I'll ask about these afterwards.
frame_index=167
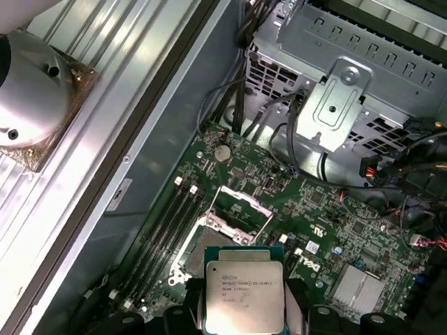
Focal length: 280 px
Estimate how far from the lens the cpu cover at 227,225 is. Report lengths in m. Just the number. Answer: 0.316
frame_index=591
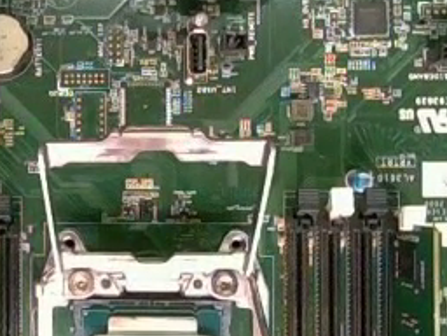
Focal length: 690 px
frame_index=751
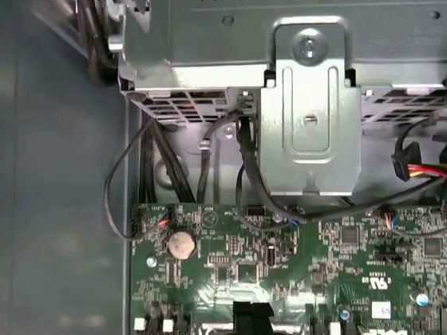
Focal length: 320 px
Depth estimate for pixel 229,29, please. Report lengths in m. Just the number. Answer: 0.160
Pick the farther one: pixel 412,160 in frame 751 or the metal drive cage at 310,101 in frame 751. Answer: pixel 412,160 in frame 751
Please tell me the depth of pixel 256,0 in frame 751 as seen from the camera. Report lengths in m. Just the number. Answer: 0.160
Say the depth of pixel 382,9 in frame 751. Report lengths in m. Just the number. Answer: 0.155
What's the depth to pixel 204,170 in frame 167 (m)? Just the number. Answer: 0.335
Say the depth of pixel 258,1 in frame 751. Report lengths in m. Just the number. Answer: 0.159
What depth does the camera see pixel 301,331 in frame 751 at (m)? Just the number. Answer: 0.225
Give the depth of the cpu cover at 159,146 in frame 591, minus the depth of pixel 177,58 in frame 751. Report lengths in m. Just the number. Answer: 0.064
